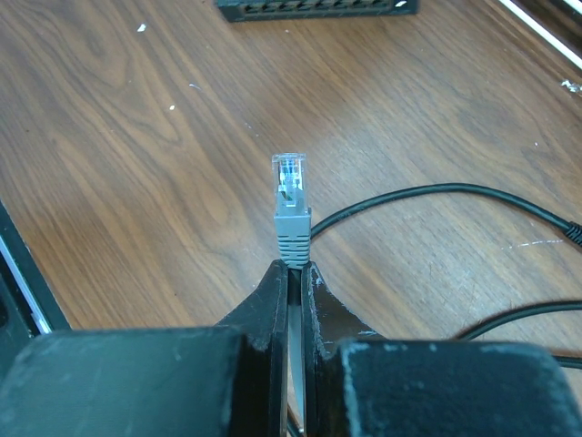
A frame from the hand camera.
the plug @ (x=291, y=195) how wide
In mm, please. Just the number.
12
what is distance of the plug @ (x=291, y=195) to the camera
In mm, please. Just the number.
123
